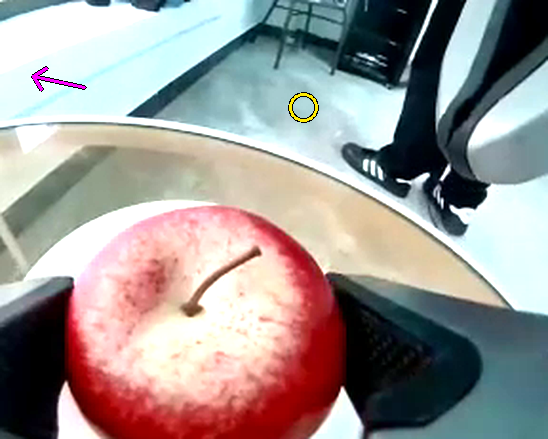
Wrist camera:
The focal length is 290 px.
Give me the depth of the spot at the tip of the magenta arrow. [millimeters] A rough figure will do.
398 mm

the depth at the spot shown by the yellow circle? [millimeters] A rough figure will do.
1397 mm

